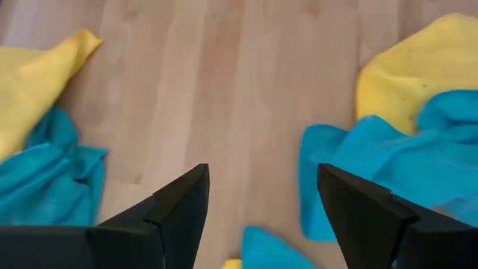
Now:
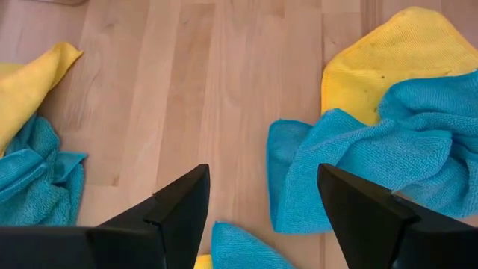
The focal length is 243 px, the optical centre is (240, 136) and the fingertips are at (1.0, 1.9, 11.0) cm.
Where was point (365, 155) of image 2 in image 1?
[408, 166]
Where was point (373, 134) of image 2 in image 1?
[415, 145]
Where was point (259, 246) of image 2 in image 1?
[290, 252]
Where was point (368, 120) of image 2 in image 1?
[407, 129]
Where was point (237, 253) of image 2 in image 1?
[267, 259]
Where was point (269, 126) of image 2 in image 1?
[303, 130]
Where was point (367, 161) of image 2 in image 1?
[410, 172]
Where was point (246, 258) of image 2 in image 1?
[276, 264]
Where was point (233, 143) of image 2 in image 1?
[263, 145]
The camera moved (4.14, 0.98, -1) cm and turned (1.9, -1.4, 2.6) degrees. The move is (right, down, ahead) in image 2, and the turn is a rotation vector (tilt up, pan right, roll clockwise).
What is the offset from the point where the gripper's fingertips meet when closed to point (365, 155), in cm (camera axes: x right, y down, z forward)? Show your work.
Same point in image 1: (408, 166)
Lens distortion: small
Corrected for the turn = (408, 166) rotated by (-1.9, 1.4, -2.6) degrees = (419, 167)
Disparity in x = 419 − 365 = 54 px
Pixels from centre = 419 − 240 = 179 px
Depth = (focal length × move right − pixels from centre × move ahead) ÷ disparity = (243 × 4.14 − 179 × (-1)) ÷ 54 = (1006.02 − (-179)) ÷ 54 = 1185.02 ÷ 54 = 21.9 cm
Right of the camera = (x − centre x) × depth ÷ focal length = (365 − 240) × 21.9 ÷ 243 = 11.3 cm
Down from the camera = (y − centre y) × depth ÷ focal length = (155 − 136) × 21.9 ÷ 243 = 1.7 cm
From the fingertips = (right, down, depth) − fingertips = (11.3, 1.7, 21.9) − (1.0, 1.9, 11.0) = (10.3, -0.2, 10.9) cm
Would closing now pinch that exact spot? no
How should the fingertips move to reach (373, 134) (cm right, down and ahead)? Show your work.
Same point in image 1: (415, 145)
Lens distortion: small
Corrected for the turn = (415, 145) rotated by (-1.9, 1.4, -2.6) degrees = (425, 145)
Disparity in x = 425 − 373 = 52 px
Pixels from centre = 425 − 240 = 185 px
Depth = (focal length × move right − pixels from centre × move ahead) ÷ disparity = (243 × 4.14 − 185 × (-1)) ÷ 52 = (1006.02 − (-185)) ÷ 52 = 1191.02 ÷ 52 = 22.9 cm
Right of the camera = (x − centre x) × depth ÷ focal length = (373 − 240) × 22.9 ÷ 243 = 12.5 cm
Down from the camera = (y − centre y) × depth ÷ focal length = (134 − 136) × 22.9 ÷ 243 = -0.2 cm
From the fingertips = (right, down, depth) − fingertips = (12.5, -0.2, 22.9) − (1.0, 1.9, 11.0) = (11.5, -2.1, 11.9) cm
Would closing now pinch that exact spot? no
